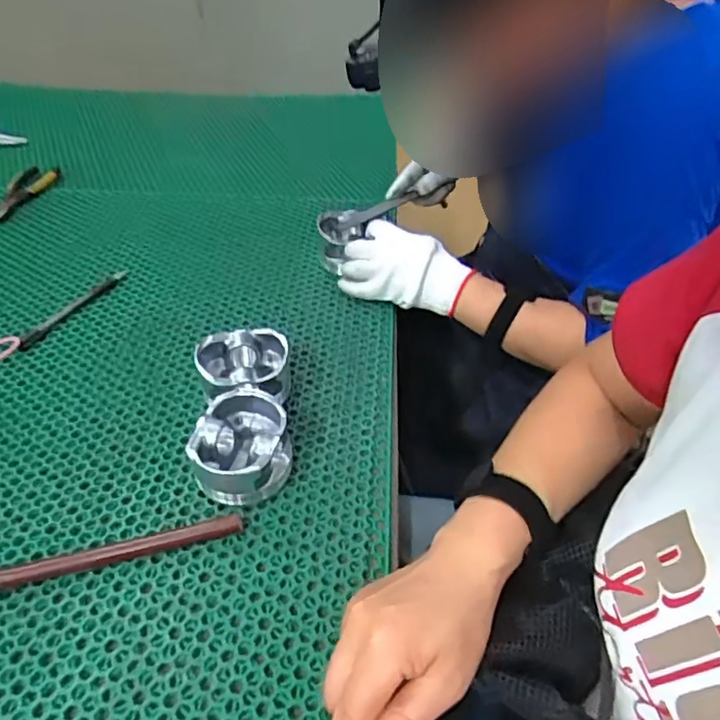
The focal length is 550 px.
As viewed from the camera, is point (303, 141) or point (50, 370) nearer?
point (50, 370)

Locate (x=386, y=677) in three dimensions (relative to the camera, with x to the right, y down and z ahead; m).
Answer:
(0.014, 0.167, 0.289)

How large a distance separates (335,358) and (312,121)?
0.67m

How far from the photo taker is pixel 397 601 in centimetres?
31.2

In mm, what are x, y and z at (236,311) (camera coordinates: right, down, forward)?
(-143, -56, 637)

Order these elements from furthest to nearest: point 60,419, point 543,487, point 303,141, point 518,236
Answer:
point 303,141, point 518,236, point 60,419, point 543,487

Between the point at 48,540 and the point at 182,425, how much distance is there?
0.464ft

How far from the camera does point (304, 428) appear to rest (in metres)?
0.52

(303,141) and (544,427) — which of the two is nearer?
(544,427)

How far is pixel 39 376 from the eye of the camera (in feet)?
1.85

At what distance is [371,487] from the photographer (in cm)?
48.0

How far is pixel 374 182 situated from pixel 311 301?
23.05 inches

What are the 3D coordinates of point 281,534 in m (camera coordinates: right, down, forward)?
(-0.063, 0.142, 0.447)

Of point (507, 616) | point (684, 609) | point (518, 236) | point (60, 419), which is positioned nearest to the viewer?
point (684, 609)

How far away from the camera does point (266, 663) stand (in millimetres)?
382

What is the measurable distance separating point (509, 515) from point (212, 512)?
0.24 m

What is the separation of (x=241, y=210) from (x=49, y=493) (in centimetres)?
46.5

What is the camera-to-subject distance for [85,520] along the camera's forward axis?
45.4cm

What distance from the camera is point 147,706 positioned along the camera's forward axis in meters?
0.36

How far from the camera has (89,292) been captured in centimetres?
65.6

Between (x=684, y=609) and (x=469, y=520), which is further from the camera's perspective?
(x=469, y=520)

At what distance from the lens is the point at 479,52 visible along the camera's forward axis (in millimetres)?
589

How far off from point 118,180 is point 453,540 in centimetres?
75.6
